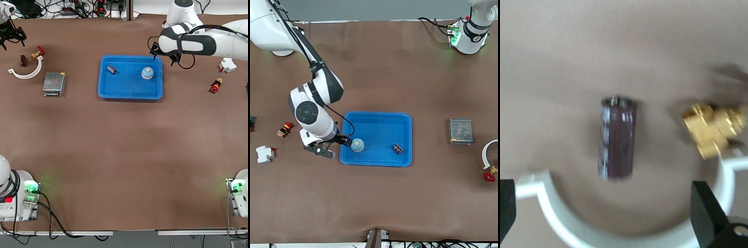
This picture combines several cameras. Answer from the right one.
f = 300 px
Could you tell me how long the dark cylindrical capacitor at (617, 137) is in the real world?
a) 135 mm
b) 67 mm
b) 67 mm
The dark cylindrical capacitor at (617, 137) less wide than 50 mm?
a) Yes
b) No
a) Yes
